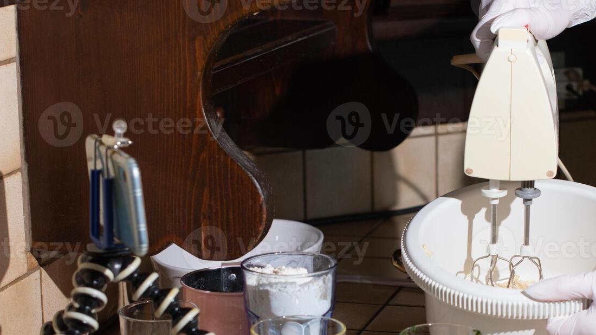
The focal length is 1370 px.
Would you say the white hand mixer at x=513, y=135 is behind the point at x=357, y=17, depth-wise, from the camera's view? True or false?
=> False.
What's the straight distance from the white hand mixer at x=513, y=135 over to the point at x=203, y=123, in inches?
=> 10.4 in.
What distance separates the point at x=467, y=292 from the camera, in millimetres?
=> 1147 mm.
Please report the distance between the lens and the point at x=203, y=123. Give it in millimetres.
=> 1152 mm.
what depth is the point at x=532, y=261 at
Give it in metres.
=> 1.290 m.
